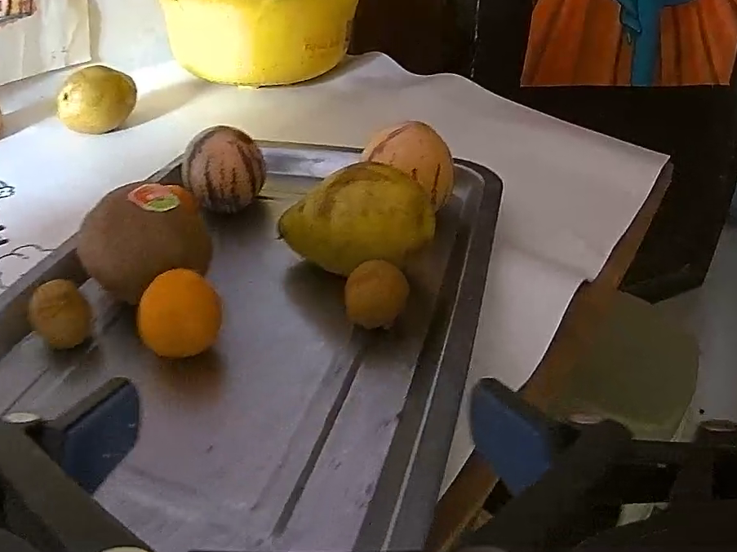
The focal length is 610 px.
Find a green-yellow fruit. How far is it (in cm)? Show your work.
Location: (368, 210)
Edge pixels: (312, 261), (414, 181)
Apparent size = √((414 − 312)² + (261 − 181)²) = 130 px
Actual size ≈ 5.7 cm
Distance from the camera = focal length × actual size / apparent size = 610 × 5.7 / 130 = 26.7 cm
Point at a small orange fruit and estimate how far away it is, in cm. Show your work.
Location: (177, 320)
Edge pixels: (179, 268), (179, 357)
Apparent size = 357 − 268 = 89 px
Actual size ≈ 3.5 cm
Distance from the camera = focal length × actual size / apparent size = 610 × 3.5 / 89 = 24.0 cm
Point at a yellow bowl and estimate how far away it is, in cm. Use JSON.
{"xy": [227, 33], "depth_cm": 48.0}
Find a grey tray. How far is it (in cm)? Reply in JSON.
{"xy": [304, 434], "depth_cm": 20.6}
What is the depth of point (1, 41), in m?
0.465
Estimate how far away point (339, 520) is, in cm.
17.4
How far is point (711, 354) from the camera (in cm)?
111.7
